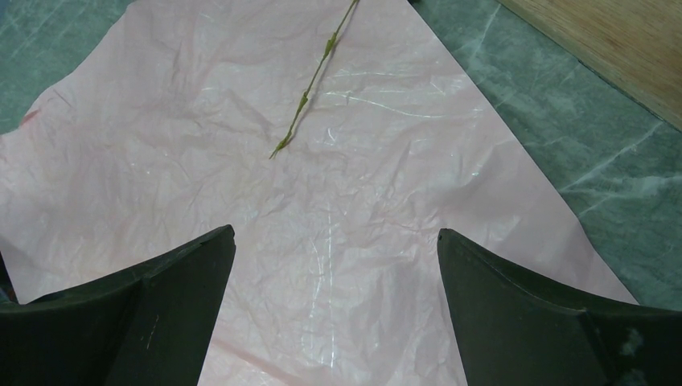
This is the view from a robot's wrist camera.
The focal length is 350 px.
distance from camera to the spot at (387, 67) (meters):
0.287
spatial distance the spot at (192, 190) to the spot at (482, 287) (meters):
0.325
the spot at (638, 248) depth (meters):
0.230
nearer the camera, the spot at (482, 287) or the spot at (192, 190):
spot at (482, 287)
